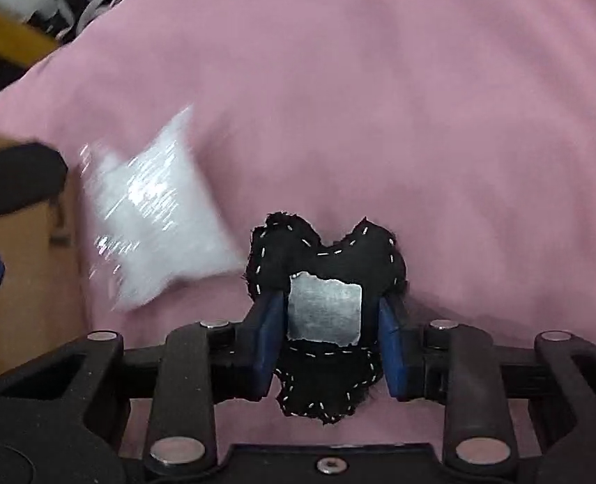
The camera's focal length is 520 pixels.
Of the pair the point at (x=1, y=420) and the point at (x=62, y=262), the one farther out is the point at (x=62, y=262).
The point at (x=257, y=122) is at a depth of 8.1 inches.
Seen from the camera, the point at (x=426, y=28) lies at a depth of 6.6 inches.
For the point at (x=414, y=304) versus the point at (x=230, y=8), the deeper object is the point at (x=230, y=8).
